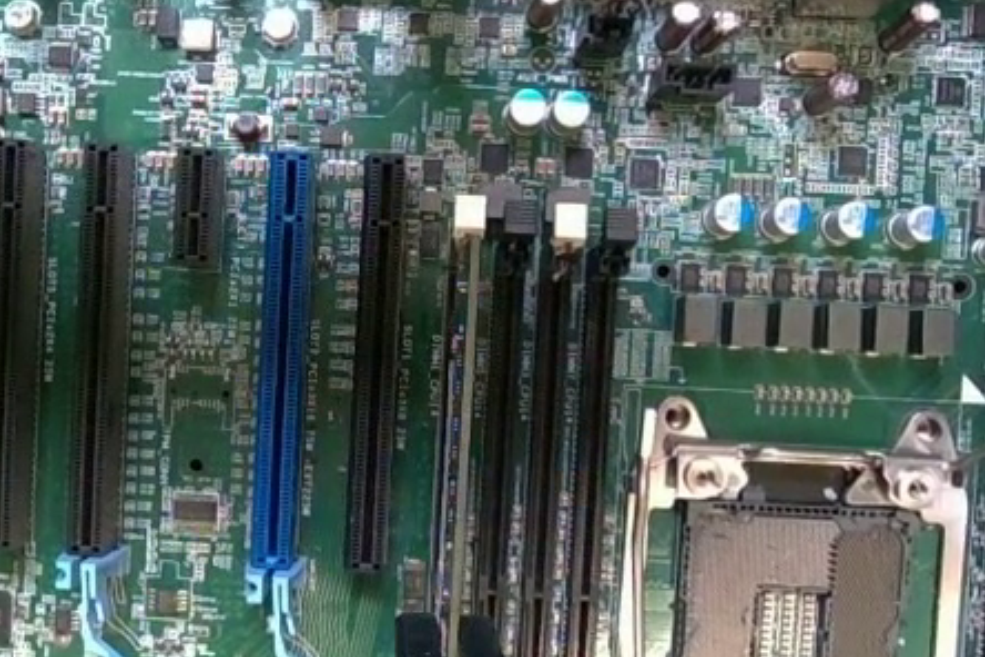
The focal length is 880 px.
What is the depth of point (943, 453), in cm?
19.4
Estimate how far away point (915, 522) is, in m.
0.192
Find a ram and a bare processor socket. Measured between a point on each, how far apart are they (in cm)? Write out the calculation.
Ram: pixel (449, 518), depth ≈ 19.6 cm
Bare processor socket: pixel (799, 607), depth ≈ 19.5 cm
Offset across the image ≈ 8.1 cm
Depth offset = 19.6 - 19.5 = 0.1 cm
Straight-line distance = √(offset across the image² + depth offset²) = √(8.1² + 0.1²) = 8.1 cm
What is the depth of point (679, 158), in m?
0.195
